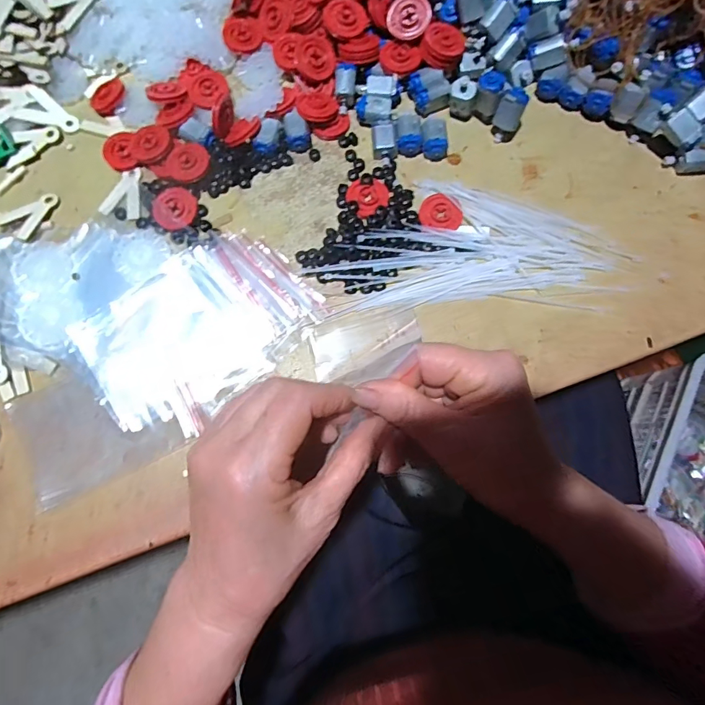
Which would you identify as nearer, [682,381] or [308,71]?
[308,71]

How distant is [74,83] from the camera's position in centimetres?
35.0

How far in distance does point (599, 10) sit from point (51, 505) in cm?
54.1

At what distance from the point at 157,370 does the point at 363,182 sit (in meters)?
0.207

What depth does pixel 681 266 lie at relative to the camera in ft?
1.051

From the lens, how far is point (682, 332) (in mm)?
308

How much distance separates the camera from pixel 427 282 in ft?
1.050

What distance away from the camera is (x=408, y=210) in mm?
333

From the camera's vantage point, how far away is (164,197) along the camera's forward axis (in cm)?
32.2

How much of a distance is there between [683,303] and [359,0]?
0.332 metres

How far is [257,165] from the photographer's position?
0.339 metres

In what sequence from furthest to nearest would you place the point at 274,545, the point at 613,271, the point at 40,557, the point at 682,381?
the point at 682,381 > the point at 613,271 > the point at 40,557 > the point at 274,545

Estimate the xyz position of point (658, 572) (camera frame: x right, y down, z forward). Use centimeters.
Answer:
(16.6, 11.9, 24.2)

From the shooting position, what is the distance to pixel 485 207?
1.092ft

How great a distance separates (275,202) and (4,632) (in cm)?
110.4

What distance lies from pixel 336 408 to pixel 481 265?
0.169m

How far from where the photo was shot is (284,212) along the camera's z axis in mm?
335

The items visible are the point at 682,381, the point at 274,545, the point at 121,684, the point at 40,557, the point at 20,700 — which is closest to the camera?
the point at 274,545

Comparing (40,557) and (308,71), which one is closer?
(40,557)

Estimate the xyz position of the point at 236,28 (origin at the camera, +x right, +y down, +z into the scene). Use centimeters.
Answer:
(-9.4, -26.5, 34.7)

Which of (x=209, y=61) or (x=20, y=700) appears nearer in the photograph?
(x=209, y=61)

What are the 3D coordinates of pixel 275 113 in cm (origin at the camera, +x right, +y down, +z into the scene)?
(-6.0, -18.8, 33.5)

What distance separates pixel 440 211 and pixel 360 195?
0.062 m
